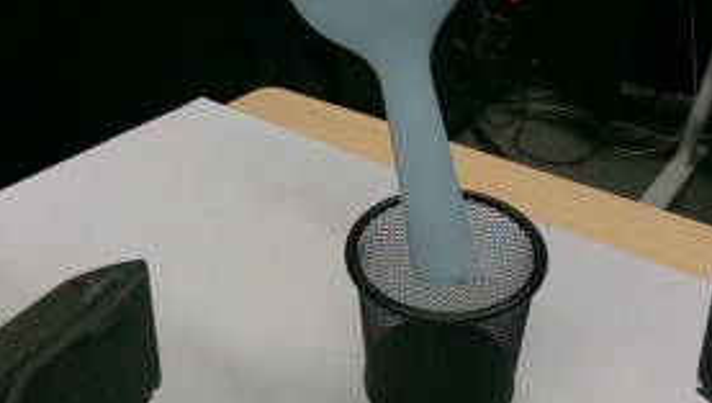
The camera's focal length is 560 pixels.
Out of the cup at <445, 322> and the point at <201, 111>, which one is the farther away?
The point at <201, 111> lies farther out.
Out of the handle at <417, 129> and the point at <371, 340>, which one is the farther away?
The point at <371, 340> lies farther out.
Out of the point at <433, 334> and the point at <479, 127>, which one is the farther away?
The point at <479, 127> lies farther out.
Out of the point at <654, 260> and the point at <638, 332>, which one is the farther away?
The point at <654, 260> lies farther out.
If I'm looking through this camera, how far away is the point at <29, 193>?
That's 48.7 cm.
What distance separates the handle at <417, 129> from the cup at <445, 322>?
Somewhere around 7.6 cm.
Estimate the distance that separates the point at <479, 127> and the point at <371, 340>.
171.2 cm
